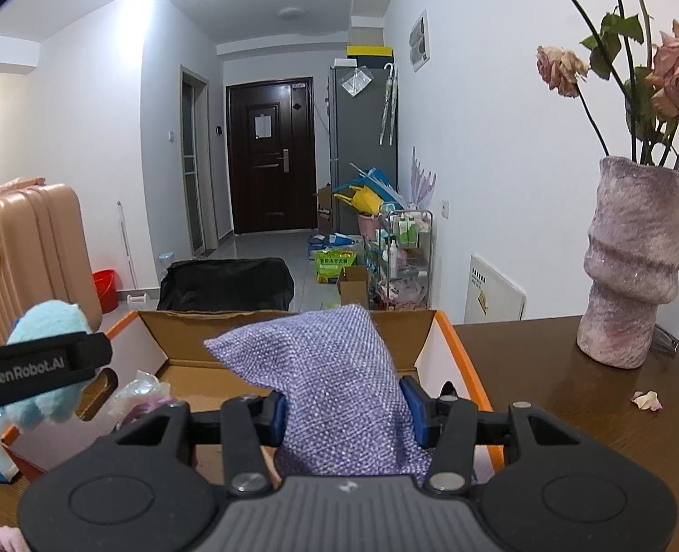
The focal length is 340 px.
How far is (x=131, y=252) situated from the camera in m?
2.359

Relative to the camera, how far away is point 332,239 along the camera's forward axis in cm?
278.3

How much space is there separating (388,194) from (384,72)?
47.31 inches

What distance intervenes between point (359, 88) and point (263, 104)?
6.766 ft

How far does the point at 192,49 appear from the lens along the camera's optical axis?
278.6 cm

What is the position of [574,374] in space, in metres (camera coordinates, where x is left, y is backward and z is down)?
(-0.263, -0.299, 0.105)

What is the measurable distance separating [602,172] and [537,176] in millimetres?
588

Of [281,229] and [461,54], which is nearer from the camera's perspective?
[461,54]

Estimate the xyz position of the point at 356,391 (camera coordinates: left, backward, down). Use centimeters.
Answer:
(-0.6, -11.1, 3.9)

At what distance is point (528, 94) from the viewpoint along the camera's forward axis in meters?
0.765

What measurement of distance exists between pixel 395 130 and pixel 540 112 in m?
2.031

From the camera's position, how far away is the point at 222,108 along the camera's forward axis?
3.955 m

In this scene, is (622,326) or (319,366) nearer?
(319,366)

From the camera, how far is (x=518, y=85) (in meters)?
0.807

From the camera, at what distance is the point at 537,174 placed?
79.5 centimetres

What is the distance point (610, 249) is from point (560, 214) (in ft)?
1.704

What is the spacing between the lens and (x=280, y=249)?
3854 mm

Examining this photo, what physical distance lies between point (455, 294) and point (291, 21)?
3.579m

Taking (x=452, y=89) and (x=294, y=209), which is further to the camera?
(x=294, y=209)

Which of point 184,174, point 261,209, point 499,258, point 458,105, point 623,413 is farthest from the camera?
point 261,209

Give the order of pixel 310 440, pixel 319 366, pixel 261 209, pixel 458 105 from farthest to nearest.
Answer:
1. pixel 261 209
2. pixel 458 105
3. pixel 319 366
4. pixel 310 440

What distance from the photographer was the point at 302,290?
2.544 meters

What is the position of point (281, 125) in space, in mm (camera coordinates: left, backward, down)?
(766, -4127, -2000)
